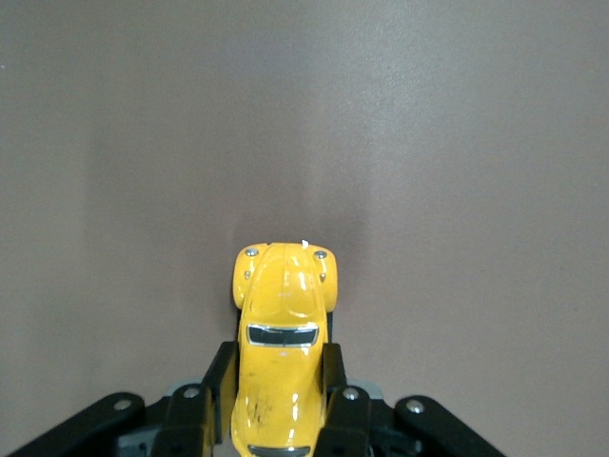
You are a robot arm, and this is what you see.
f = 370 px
Input: Give me the depth of the yellow beetle car at (x=283, y=344). [centimetres] Format: JSON
Output: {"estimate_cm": 14.6}
Input: If you measured straight from the point at (x=288, y=388) to the point at (x=53, y=321) with a ruler, what would you get? [centimetres] Format: JSON
Output: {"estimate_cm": 12.5}
Input: the depth at the point at (x=461, y=240)? [centimetres] Format: JSON
Output: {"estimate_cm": 18.5}
Input: Is the point at (x=427, y=106) farther from the camera than the point at (x=288, y=388), or is it the other way around? Format: JSON
Output: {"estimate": "point at (x=427, y=106)"}
Input: how far away is the point at (x=341, y=131) from the camera in this shot
[centimetres] Format: JSON
Output: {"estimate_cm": 18.4}
